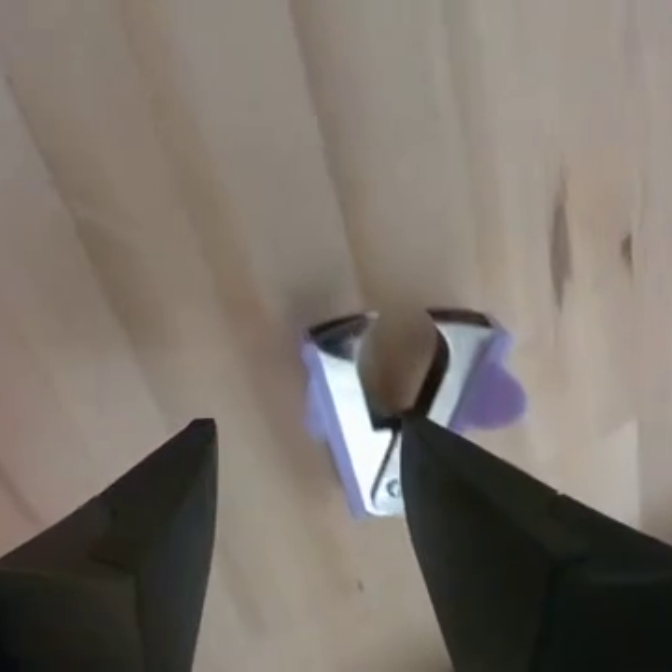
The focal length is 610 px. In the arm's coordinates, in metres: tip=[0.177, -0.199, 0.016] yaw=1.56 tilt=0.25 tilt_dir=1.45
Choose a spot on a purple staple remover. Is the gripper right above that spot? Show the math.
Purple staple remover: at (473, 394)
Where the gripper would land: (271, 372)
Error right in the image ≈ 0.041 m
Error up in the image ≈ -0.002 m
Image right, in the arm's axes = (cos(yaw), sin(yaw)) = (cos(1.56), sin(1.56)) = (0.011, 1.000)
Image up, in the arm's axes = (-sin(yaw), cos(yaw)) = (-1.000, 0.011)
Move = error right × image right + error up × image up = 0.041 × (0.011, 1.000) + (-0.002) × (-1.000, 0.011) = (0.002, 0.041) m
Target = tip + move = (0.177, -0.199) + (0.002, 0.041) = (0.179, -0.158) m
Distance to move = √(0.002² + 0.041²) = 0.041 m
Lined up (within 0.02 m)? 0.041 ≥ 0.02, so no
